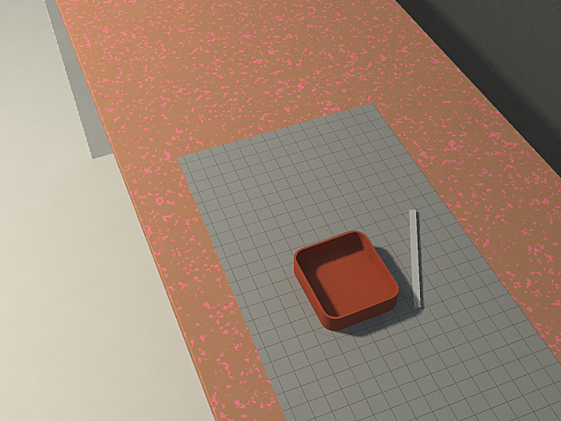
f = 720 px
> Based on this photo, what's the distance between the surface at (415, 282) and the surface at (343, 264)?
9.6 cm
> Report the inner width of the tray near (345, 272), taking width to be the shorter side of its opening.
9.7 cm
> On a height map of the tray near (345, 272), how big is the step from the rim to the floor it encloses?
2.5 cm
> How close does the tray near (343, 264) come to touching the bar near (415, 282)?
2.1 cm
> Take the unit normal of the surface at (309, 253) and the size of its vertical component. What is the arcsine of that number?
1 deg
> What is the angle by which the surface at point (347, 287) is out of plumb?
90 deg
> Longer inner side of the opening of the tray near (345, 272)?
11.0 cm
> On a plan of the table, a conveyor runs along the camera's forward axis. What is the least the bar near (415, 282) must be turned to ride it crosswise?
85 deg
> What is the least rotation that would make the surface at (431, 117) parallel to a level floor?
0 deg
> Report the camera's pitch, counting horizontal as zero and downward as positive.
49 deg
